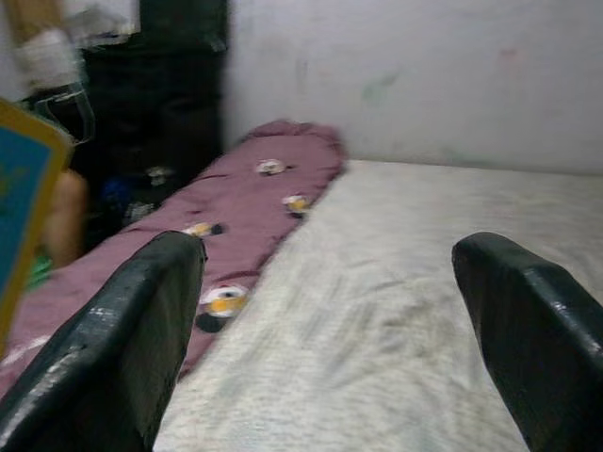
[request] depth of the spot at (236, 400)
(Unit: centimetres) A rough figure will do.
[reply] ~57 cm
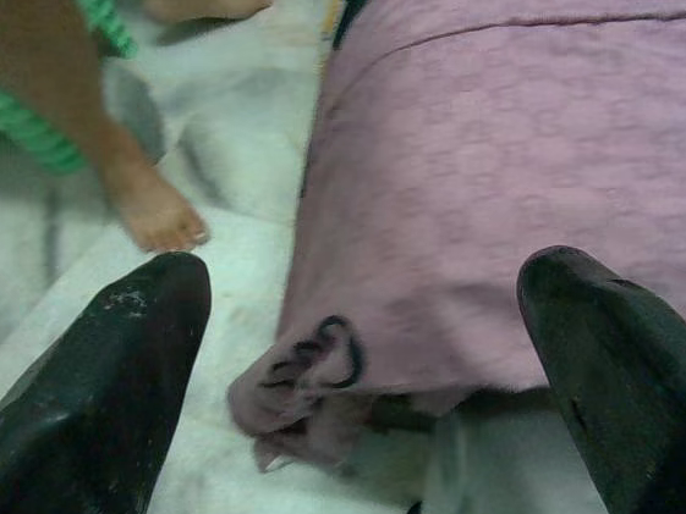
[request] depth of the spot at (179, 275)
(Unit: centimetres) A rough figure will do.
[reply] ~9 cm
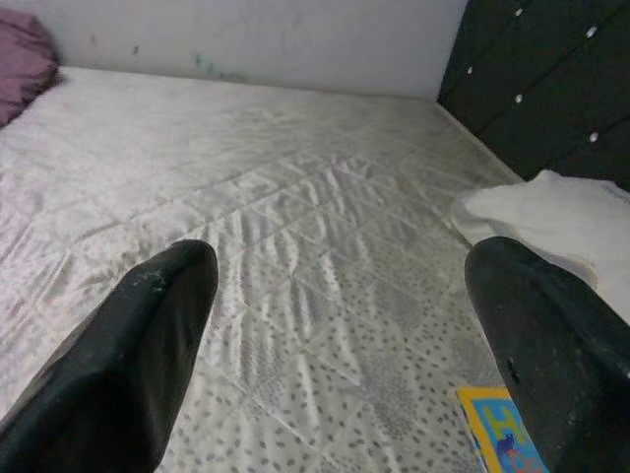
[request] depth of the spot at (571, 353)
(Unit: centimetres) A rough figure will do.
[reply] ~6 cm
